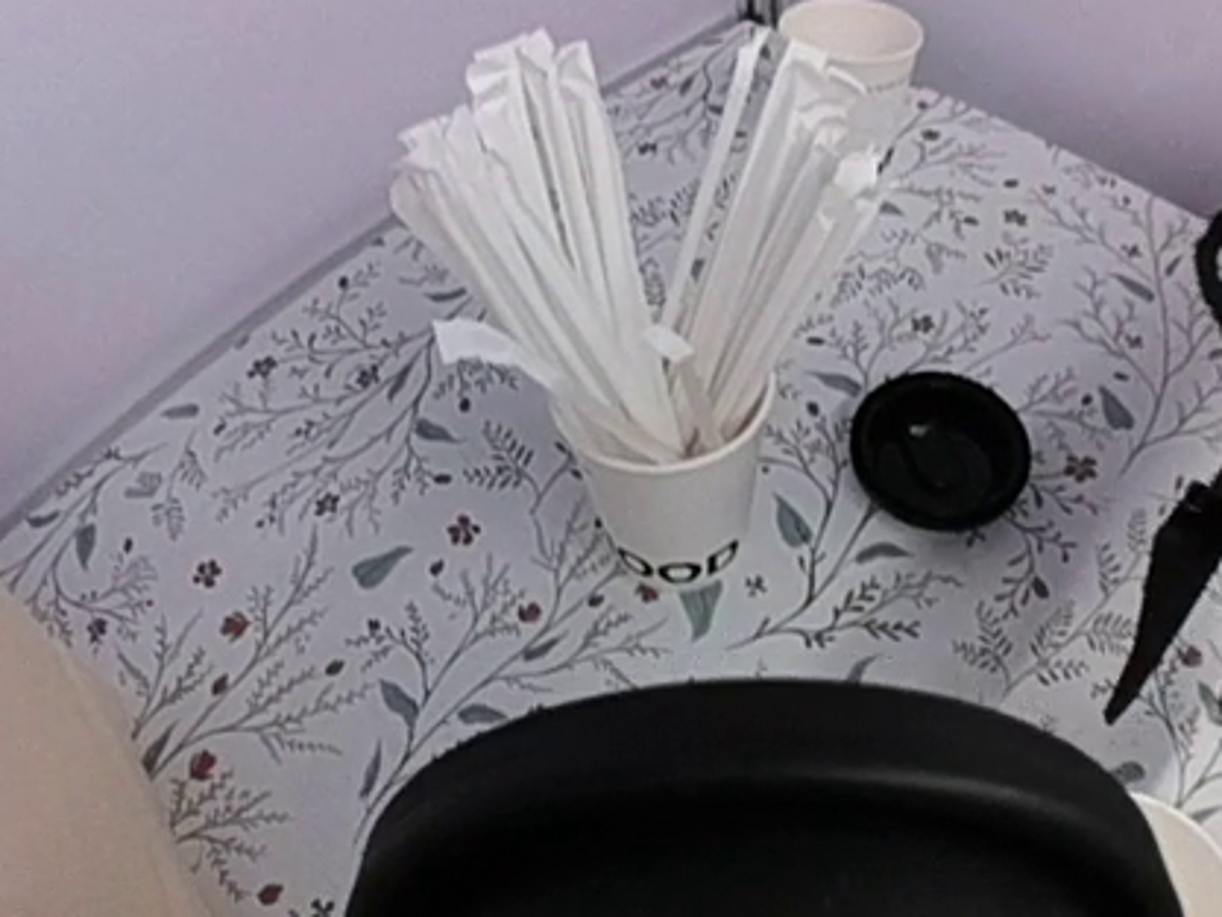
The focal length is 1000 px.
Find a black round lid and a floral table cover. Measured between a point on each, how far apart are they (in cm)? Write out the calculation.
Black round lid: at (939, 446), depth ≈ 50.0 cm
Floral table cover: at (335, 563), depth ≈ 46.9 cm
Offset across the image ≈ 30.8 cm
Depth offset = 50.0 − 46.9 = 3.1 cm
Distance = √(offset across the image² + depth offset²) = √(30.8² + 3.1²) = 31.0 cm
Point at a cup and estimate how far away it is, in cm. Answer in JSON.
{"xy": [672, 517], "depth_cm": 39.4}
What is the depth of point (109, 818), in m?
0.314
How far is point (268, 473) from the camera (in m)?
0.500
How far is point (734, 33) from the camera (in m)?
0.751
